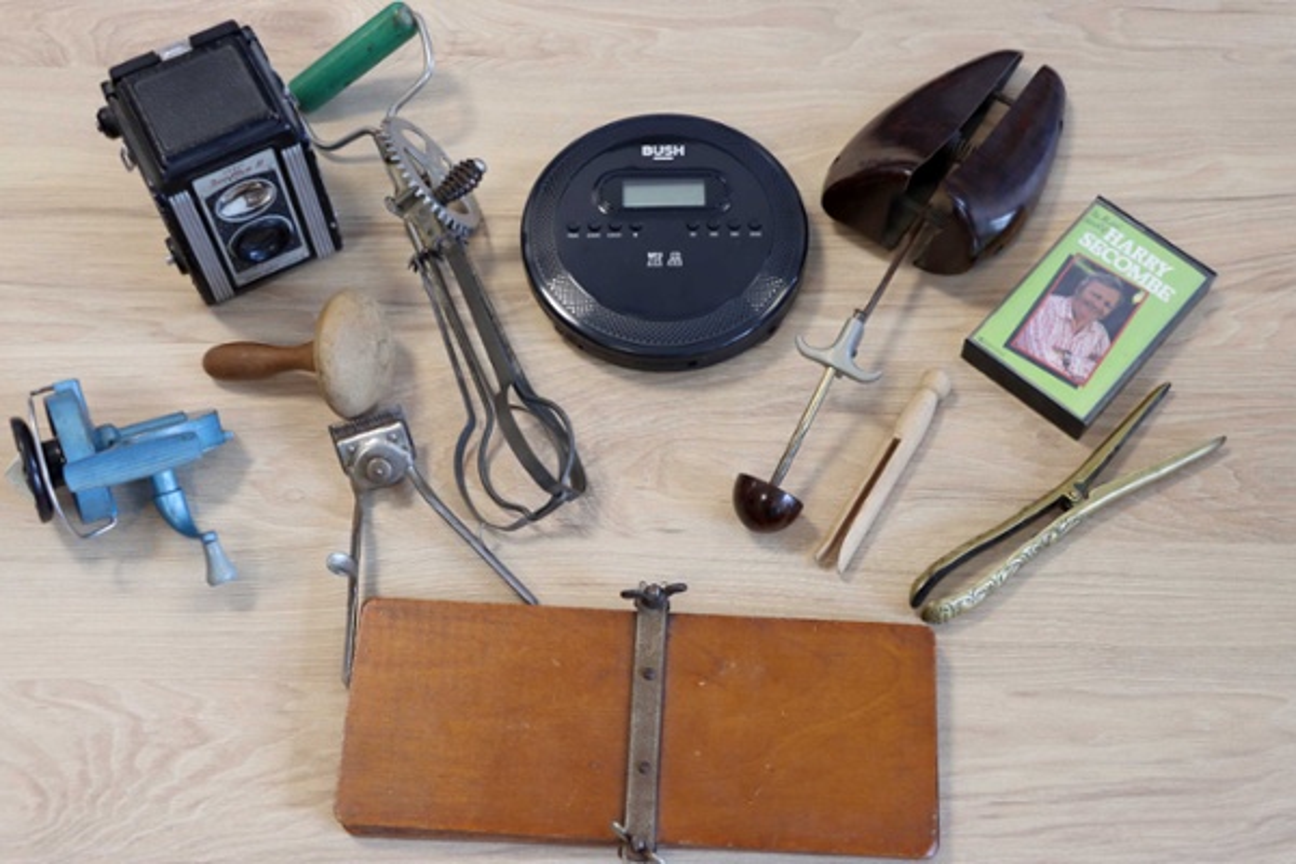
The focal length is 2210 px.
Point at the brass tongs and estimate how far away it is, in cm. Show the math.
Pixel: (1053, 532)
Endpoints: (914, 608), (1221, 435)
Span in pixels = √((1221 - 914)² + (608 - 435)²) = 352 px
Physical span ≈ 16.8 cm
Depth = focal length × physical span / span in pixels = 2210 × 16.8 / 352 = 105.5 cm
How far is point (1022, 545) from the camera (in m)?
1.051
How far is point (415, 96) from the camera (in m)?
1.164
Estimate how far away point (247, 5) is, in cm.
118.6
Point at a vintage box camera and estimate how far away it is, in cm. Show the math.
Pixel: (221, 158)
Endpoints: (165, 50), (279, 271)
Span in pixels = √((279 - 165)² + (271 - 50)²) = 249 px
Physical span ≈ 11.6 cm
Depth = focal length × physical span / span in pixels = 2210 × 11.6 / 249 = 103.0 cm
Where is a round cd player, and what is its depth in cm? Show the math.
Pixel: (664, 243)
Endpoints: (523, 238), (806, 245)
Span in pixels = √((806 - 523)² + (245 - 238)²) = 283 px
Physical span ≈ 14.1 cm
Depth = focal length × physical span / span in pixels = 2210 × 14.1 / 283 = 110.1 cm
